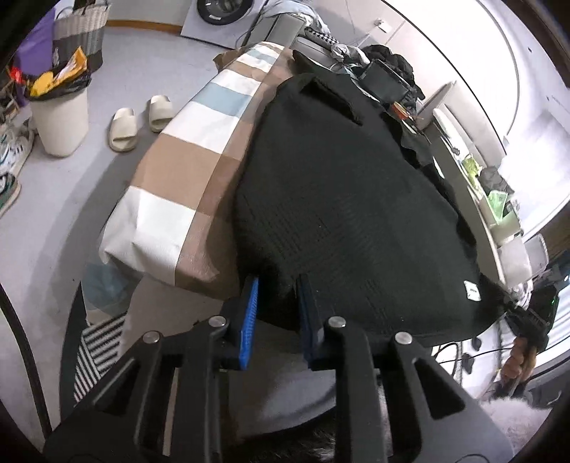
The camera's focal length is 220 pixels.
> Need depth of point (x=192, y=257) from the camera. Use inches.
5.8
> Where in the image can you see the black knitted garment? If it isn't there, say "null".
(x=341, y=213)
